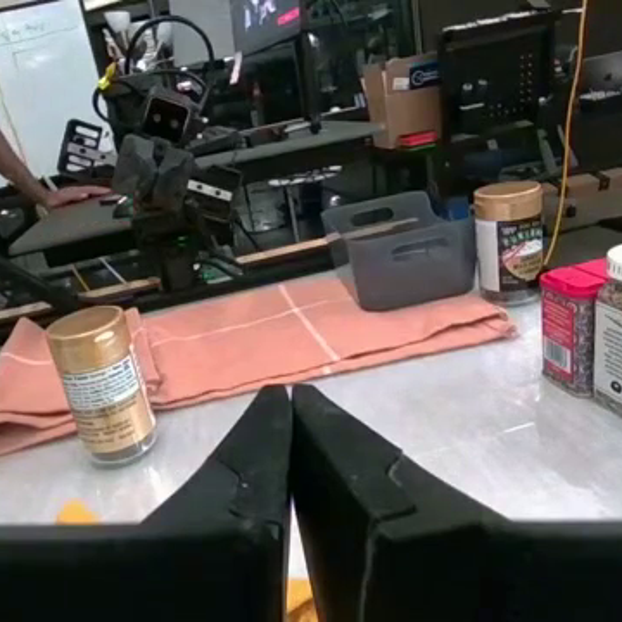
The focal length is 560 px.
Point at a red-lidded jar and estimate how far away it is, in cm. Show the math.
Location: (572, 284)
Edge pixels: (574, 266), (574, 394)
Apparent size = 394 - 266 = 128 px
Physical size: about 9.1 cm
Distance from the camera = focal length * physical size / apparent size = 560 * 9.1 / 128 = 39.8 cm
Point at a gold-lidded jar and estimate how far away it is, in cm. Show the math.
Location: (88, 334)
Edge pixels: (81, 312), (126, 462)
Apparent size = sqrt((126 - 81)^2 + (462 - 312)^2) = 157 px
Physical size: about 11.9 cm
Distance from the camera = focal length * physical size / apparent size = 560 * 11.9 / 157 = 42.4 cm
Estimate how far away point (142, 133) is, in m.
0.587
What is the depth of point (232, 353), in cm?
57.1
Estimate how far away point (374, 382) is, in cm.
47.1
